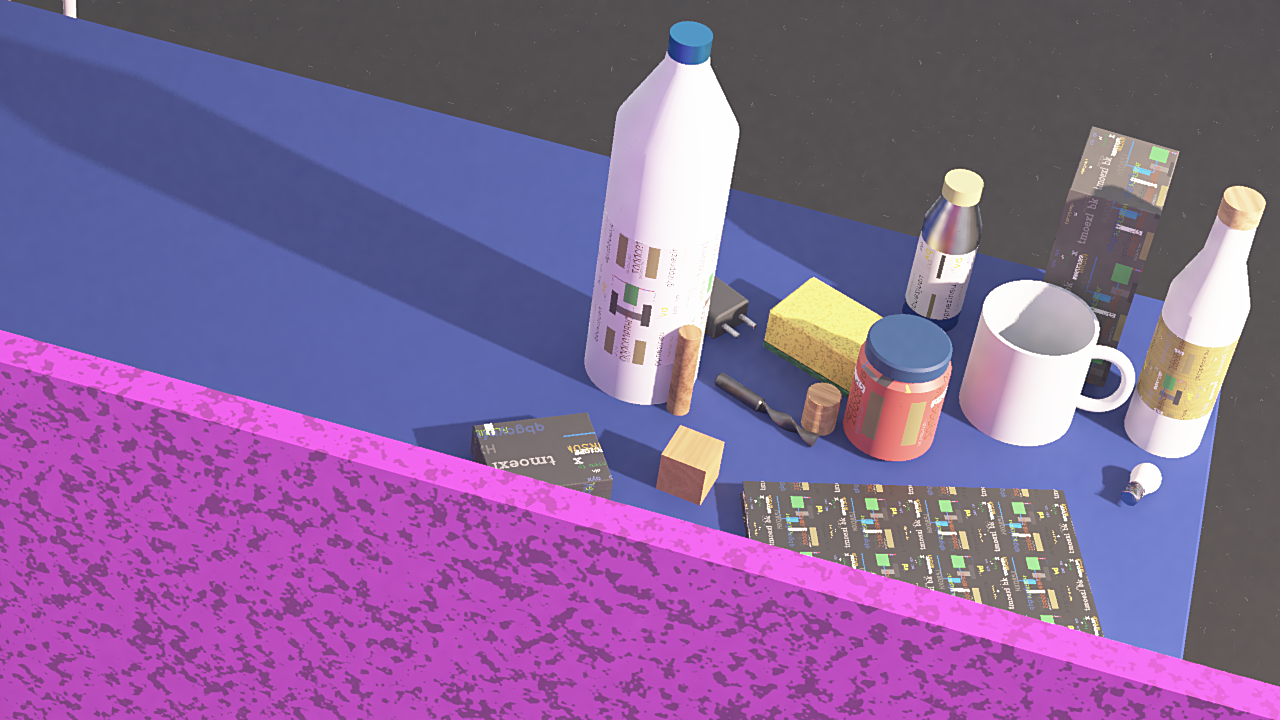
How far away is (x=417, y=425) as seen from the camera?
180.5 cm

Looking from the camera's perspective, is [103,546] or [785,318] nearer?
[103,546]

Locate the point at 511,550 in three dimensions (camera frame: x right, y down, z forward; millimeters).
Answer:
(-60, 89, 1129)

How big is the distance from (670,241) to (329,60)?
1.64 m

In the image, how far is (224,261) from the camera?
1.92 m

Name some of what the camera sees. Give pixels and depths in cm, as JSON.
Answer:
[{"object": "cylinder", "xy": [821, 408], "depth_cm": 182.6}]

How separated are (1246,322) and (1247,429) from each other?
204mm

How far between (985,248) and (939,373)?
1393mm

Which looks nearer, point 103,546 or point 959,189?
point 103,546

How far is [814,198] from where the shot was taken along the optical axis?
125.33 inches

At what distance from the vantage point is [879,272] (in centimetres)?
199.8

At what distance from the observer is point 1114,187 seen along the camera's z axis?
1.82 meters

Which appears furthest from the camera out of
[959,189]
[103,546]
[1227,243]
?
[959,189]

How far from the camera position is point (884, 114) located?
3.34 metres

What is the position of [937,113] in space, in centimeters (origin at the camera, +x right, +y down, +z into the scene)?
(41.1, -34.0, 335.6)

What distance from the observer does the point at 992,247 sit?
3.15m

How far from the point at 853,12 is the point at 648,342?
71.09 inches

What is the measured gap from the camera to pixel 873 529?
5.769ft
